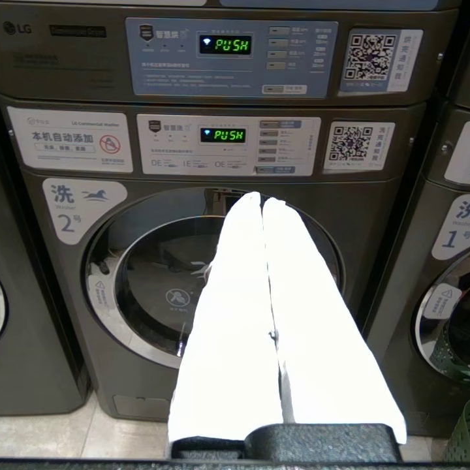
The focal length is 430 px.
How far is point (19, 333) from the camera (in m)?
1.03
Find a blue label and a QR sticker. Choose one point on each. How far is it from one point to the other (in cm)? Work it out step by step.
Blue label: pixel (197, 57), depth ≈ 59.1 cm
QR sticker: pixel (371, 46), depth ≈ 59.1 cm
Difference in the image plane ≈ 24.0 cm
Depth difference = 59.1 - 59.1 = 0.0 cm
Total distance = √(difference in the image plane² + depth difference²) = √(24.0² + 0.0²) = 24.0 cm
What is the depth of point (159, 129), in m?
0.66
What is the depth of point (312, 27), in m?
0.57
